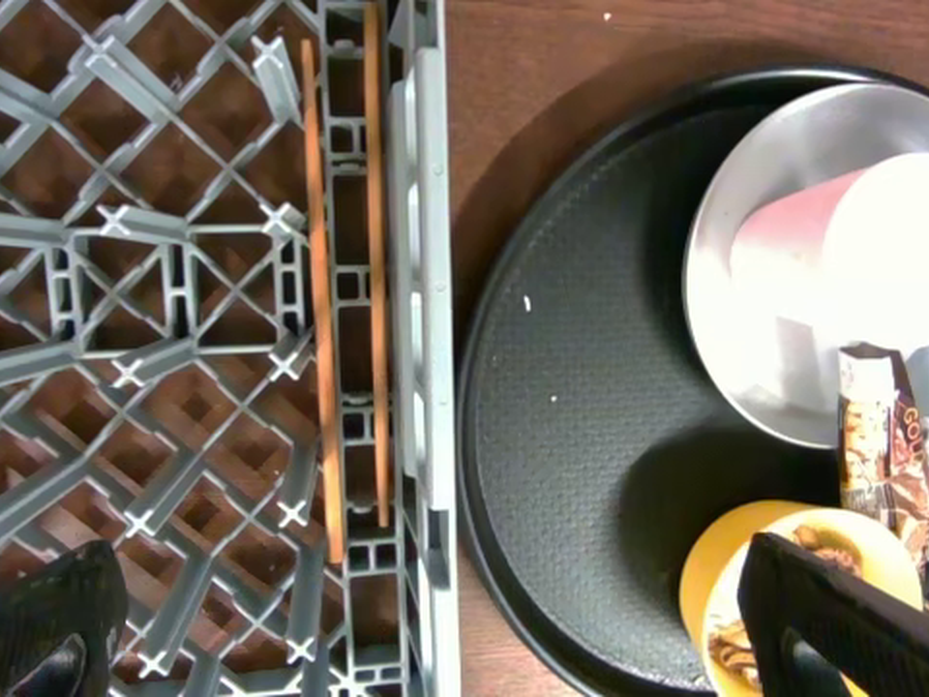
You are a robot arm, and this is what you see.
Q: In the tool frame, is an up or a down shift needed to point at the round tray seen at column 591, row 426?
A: down
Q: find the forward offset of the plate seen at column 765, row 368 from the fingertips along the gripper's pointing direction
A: 23.1 centimeters
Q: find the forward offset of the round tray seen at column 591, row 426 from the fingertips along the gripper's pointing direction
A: 21.2 centimeters
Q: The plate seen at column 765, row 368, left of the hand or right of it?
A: right
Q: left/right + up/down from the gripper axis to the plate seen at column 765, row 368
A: right: 17.9 centimeters, down: 8.7 centimeters
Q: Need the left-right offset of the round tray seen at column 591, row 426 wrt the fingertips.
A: right: 8.2 centimeters
